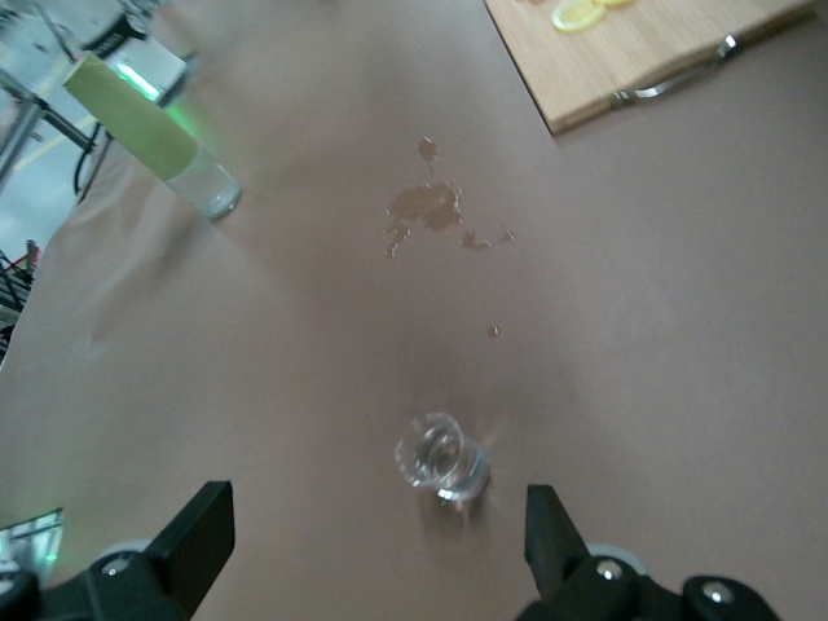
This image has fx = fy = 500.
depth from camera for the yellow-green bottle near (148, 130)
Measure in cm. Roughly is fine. 61 centimeters
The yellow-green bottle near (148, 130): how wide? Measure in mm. 67 millimeters
